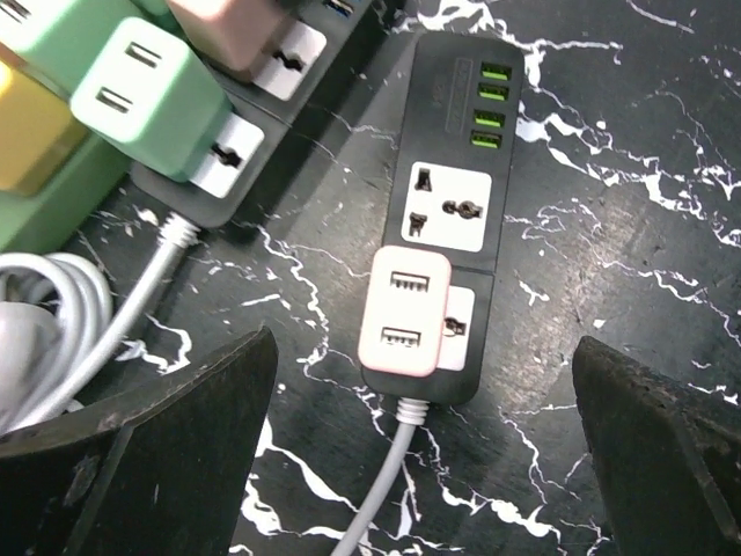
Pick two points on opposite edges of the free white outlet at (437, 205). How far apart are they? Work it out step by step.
Real size ≈ 3.3 cm
Edge pixels: (406, 201), (485, 213)
Size in the image = √((485 - 406)² + (213 - 201)²) = 80 px
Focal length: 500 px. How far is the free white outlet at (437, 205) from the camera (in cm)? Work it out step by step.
Depth = focal length · real size / size in the image = 500 · 3.3 / 80 = 20.6 cm
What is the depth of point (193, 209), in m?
0.204
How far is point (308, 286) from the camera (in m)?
0.234
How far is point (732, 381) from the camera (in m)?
0.239
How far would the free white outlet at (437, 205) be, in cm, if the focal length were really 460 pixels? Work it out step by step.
Depth = focal length · real size / size in the image = 460 · 3.3 / 80 = 19.0 cm
